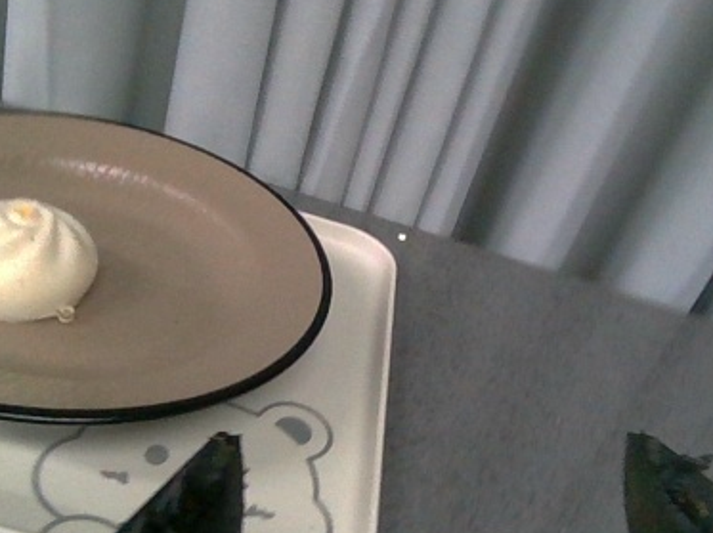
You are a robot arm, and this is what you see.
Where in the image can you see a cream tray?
[341, 390]
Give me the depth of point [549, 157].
0.506 metres
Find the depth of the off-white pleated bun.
0.296 metres
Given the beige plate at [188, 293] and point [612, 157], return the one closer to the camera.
The beige plate at [188, 293]
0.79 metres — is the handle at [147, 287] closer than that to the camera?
I can't spot any handle.
